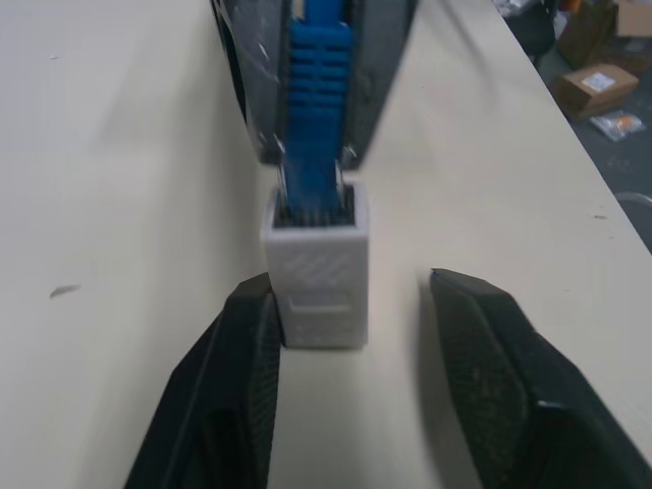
1. How much distance separates the camera from the point at (x=440, y=358)? Tell me briefly.
About 0.095 metres.
2. Find the white coupler. Give the pixel, then the depth in m.
(x=315, y=269), 0.086 metres
